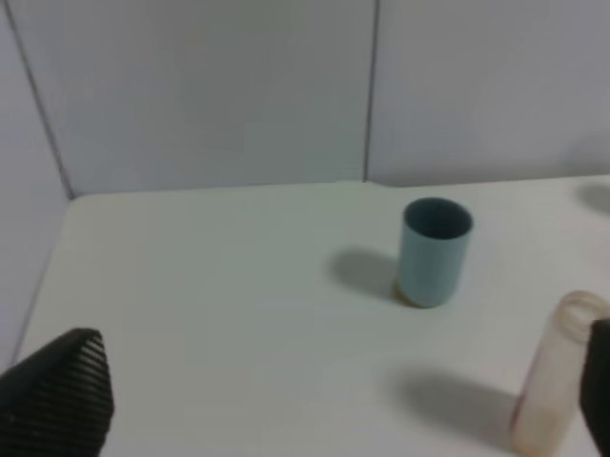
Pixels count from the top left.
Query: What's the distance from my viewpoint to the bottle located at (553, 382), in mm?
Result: Approximately 416 mm
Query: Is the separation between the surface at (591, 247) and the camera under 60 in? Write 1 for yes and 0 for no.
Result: 1
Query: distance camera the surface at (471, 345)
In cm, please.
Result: Approximately 56.6 cm
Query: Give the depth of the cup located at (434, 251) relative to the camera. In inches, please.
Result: Approximately 21.1 in
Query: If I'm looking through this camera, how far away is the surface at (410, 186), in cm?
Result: Approximately 79.9 cm
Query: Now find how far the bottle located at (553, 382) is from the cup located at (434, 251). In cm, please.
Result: Approximately 15.8 cm
